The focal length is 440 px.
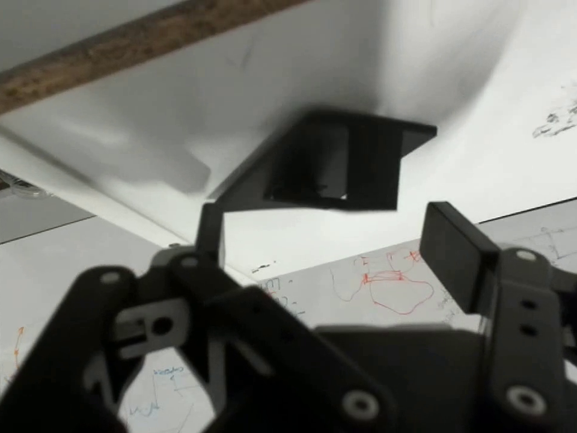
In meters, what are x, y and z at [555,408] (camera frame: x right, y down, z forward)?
(0.040, 0.029, 0.070)

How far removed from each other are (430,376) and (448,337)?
0.014 metres

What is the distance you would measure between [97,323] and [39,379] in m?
0.017

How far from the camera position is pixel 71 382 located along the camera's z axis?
2.97 inches

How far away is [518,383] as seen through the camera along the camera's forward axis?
75 mm

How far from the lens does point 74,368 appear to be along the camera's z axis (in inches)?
3.10

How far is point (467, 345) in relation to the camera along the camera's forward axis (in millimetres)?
92

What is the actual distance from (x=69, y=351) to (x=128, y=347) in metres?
0.019

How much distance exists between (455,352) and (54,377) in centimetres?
7.6

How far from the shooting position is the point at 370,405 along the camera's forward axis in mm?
69

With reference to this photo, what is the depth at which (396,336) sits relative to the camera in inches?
3.71

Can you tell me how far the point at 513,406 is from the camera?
0.230 ft

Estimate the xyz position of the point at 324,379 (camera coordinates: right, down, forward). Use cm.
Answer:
(0.6, 2.6, 7.2)

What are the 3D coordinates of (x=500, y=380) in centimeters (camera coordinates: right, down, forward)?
(3.4, 2.7, 7.5)

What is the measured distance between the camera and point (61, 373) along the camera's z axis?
0.253 feet

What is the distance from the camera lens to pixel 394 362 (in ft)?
0.284
